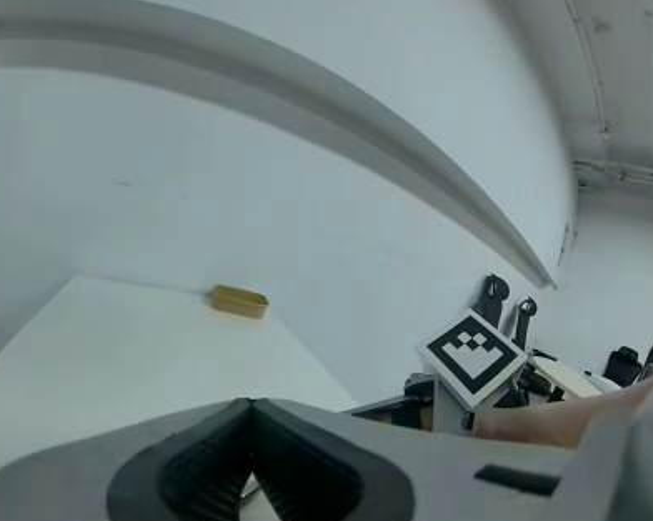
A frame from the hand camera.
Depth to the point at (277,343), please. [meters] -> Approximately 0.591 m.
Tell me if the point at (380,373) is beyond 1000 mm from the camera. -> Yes.
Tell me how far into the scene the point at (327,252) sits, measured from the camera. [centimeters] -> Approximately 94.4 cm.
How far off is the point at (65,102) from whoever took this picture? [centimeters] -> Approximately 37.5 cm.
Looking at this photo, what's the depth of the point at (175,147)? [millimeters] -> Approximately 584 mm.
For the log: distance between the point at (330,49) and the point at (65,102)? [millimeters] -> Approximately 756 mm.
